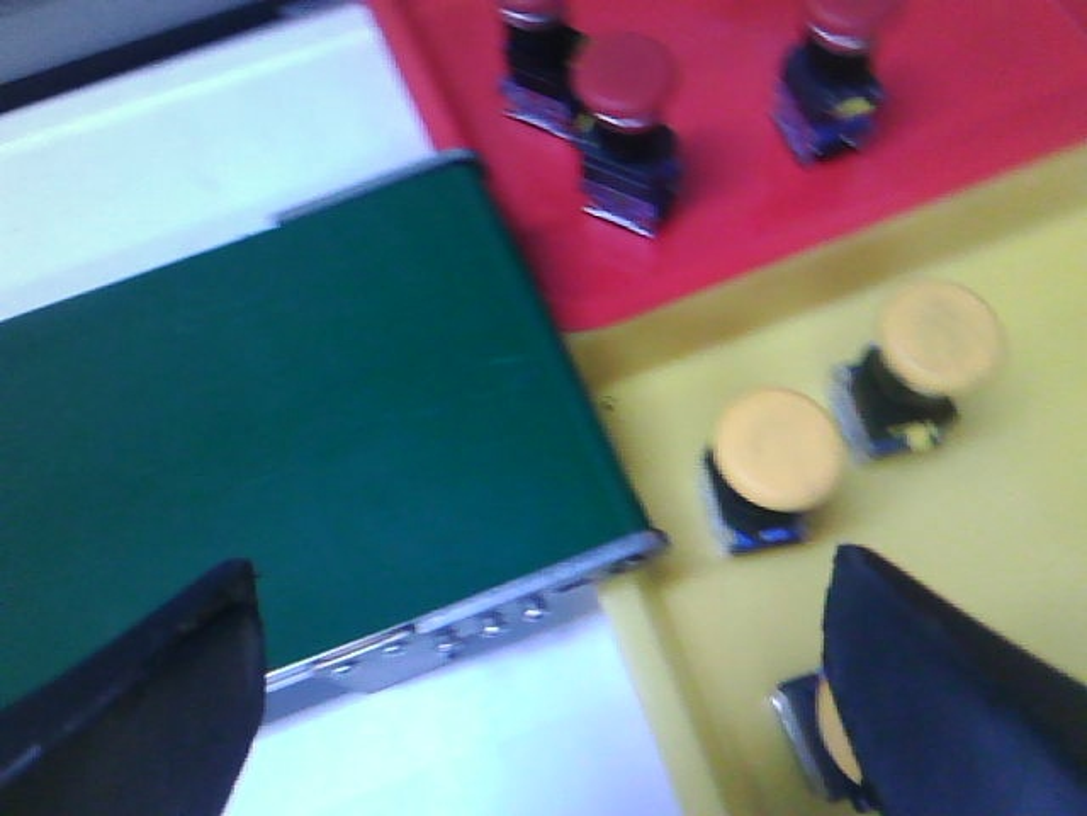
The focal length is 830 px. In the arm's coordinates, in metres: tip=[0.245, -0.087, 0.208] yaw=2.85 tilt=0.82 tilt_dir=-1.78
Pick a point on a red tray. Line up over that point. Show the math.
Red tray: at (985, 118)
Spot straight below the gripper: (612, 729)
Error right in the image ≈ 0.181 m
Error up in the image ≈ 0.250 m
Image right, in the arm's axes = (cos(yaw), sin(yaw)) = (cos(2.85), sin(2.85)) = (-0.958, 0.287)
Image up, in the arm's axes = (-sin(yaw), cos(yaw)) = (-0.287, -0.958)
Move = error right × image right + error up × image up = 0.181 × (-0.958, 0.287) + 0.250 × (-0.287, -0.958) = (-0.245, -0.188) m
New position = tip + move = (0.245, -0.087) + (-0.245, -0.188) = (0.000, -0.275) m
Distance to move = √((-0.245)² + (-0.188)²) = 0.309 m
Lined up before moving (within 0.02 m)? 0.309 ≥ 0.02, so no
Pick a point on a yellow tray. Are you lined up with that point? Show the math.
Yellow tray: at (1018, 493)
Spot straight below the gripper: (612, 729)
Error right in the image ≈ 0.156 m
Error up in the image ≈ 0.079 m
Image right, in the arm's axes = (cos(yaw), sin(yaw)) = (cos(2.85), sin(2.85)) = (-0.958, 0.287)
Image up, in the arm's axes = (-sin(yaw), cos(yaw)) = (-0.287, -0.958)
Move = error right × image right + error up × image up = 0.156 × (-0.958, 0.287) + 0.079 × (-0.287, -0.958) = (-0.172, -0.031) m
New position = tip + move = (0.245, -0.087) + (-0.172, -0.031) = (0.073, -0.118) m
Distance to move = √((-0.172)² + (-0.031)²) = 0.175 m
Lined up (within 0.02 m)? 0.175 ≥ 0.02, so no
